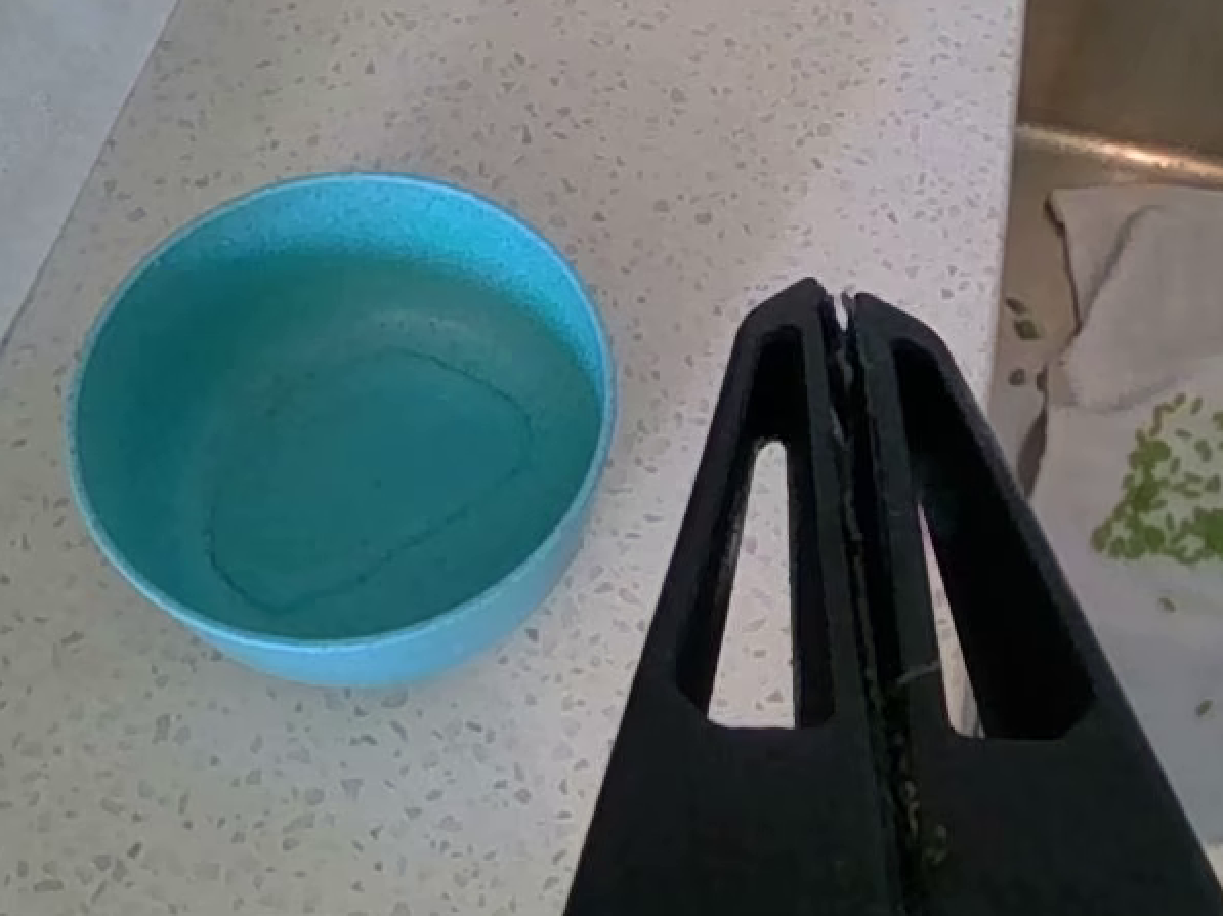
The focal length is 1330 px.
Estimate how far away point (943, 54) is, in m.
0.400
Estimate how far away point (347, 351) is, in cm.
31.9
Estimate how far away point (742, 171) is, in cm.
37.2
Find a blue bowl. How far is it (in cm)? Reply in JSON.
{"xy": [339, 421], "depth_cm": 31.6}
